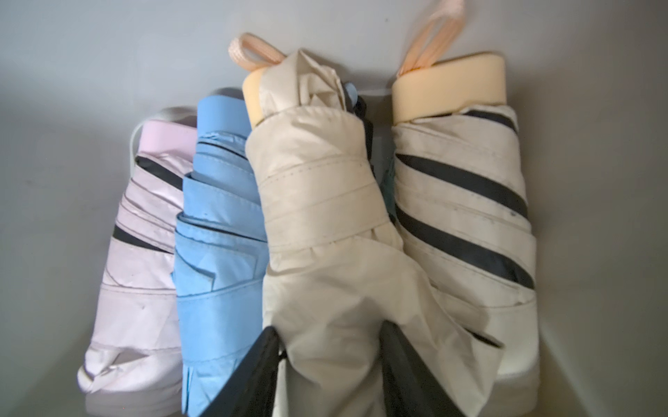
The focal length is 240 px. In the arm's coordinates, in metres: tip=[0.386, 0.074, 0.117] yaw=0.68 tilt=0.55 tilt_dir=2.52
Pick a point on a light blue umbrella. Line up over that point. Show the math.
Light blue umbrella: pixel (221, 258)
Spot straight below the gripper: (331, 340)
Offset right in the image: about -0.054 m
Offset up in the image: about 0.028 m
Image right, in the arm's axes = (cos(yaw), sin(yaw)) = (cos(0.68), sin(0.68)) = (0.778, 0.629)
Image up, in the arm's axes = (-sin(yaw), cos(yaw)) = (-0.629, 0.778)
Move = offset right * image right + offset up * image up = -0.054 * (0.778, 0.629) + 0.028 * (-0.629, 0.778) = (-0.060, -0.012) m
Target = tip + move = (0.386, 0.074) + (-0.060, -0.012) = (0.326, 0.062) m
Length of the move = sqrt((-0.060)^2 + (-0.012)^2) = 0.061 m
Lined up already (within 0.02 m)? 0.061 >= 0.02, so no
